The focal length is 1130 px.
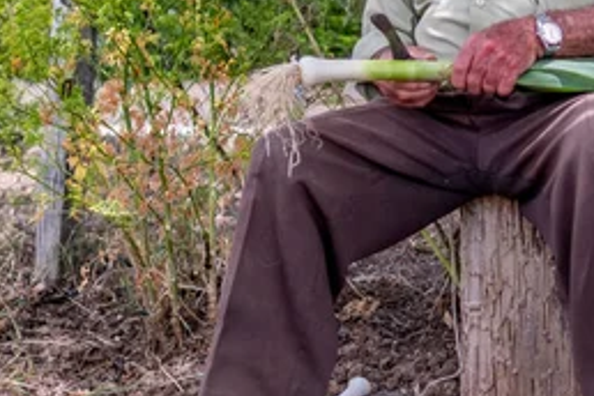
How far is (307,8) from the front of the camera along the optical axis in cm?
308

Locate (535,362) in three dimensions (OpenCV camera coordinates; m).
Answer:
(0.47, 0.33, 2.22)

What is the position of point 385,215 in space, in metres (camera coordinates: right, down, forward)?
(0.18, 0.03, 2.27)

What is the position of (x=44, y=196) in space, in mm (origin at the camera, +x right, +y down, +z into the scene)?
(-694, -8, 3265)

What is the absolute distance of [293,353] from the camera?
7.23 feet

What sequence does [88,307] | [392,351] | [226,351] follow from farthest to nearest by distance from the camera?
[88,307], [392,351], [226,351]

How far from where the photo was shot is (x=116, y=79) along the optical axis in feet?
9.34

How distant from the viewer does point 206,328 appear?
3.05 meters

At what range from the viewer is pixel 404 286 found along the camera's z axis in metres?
3.19

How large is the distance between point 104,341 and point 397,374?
2.81 ft

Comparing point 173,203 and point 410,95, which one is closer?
point 410,95

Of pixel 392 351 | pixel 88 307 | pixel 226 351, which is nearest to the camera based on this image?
pixel 226 351

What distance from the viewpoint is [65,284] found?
355cm

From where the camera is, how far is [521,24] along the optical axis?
2.17m

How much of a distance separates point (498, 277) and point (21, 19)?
1.30m

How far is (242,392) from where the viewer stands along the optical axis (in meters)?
2.17

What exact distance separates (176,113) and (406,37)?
2.25 feet

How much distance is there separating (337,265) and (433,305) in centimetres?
85

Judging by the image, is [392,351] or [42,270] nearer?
[392,351]

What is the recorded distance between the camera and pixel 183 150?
9.46 ft

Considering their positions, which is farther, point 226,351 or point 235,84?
point 235,84

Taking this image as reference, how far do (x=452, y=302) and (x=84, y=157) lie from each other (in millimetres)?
999

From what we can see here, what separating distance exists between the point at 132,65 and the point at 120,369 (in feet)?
2.58
